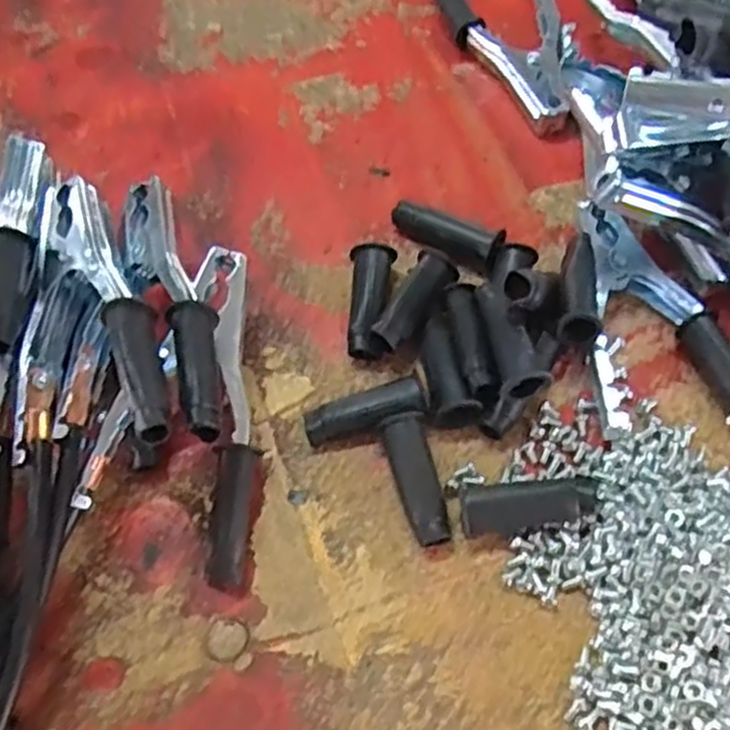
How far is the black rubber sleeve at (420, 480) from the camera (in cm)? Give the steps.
Endpoints: (398, 414), (435, 545)
Actual span ≈ 6.4 cm
Span in the image = √((435 - 398)² + (545 - 414)²) = 136 px
Focal length ≈ 760 px
Distance = focal length · actual span / span in the image = 760 · 6.4 / 136 = 35.8 cm
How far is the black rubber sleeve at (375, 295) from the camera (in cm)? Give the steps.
Endpoints: (373, 243), (370, 361)
Actual span ≈ 6.2 cm
Span in the image = √((373 - 370)² + (361 - 243)²) = 118 px
Distance = focal length · actual span / span in the image = 760 · 6.2 / 118 = 39.9 cm
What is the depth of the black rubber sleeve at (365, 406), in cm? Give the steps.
Endpoints: (304, 431), (424, 392)
Actual span ≈ 6.2 cm
Span in the image = √((424 - 304)² + (431 - 392)²) = 126 px
Distance = focal length · actual span / span in the image = 760 · 6.2 / 126 = 37.4 cm
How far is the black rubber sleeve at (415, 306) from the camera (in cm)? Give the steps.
Endpoints: (446, 257), (381, 341)
Actual span ≈ 5.6 cm
Span in the image = √((446 - 381)² + (341 - 257)²) = 106 px
Distance = focal length · actual span / span in the image = 760 · 5.6 / 106 = 40.2 cm
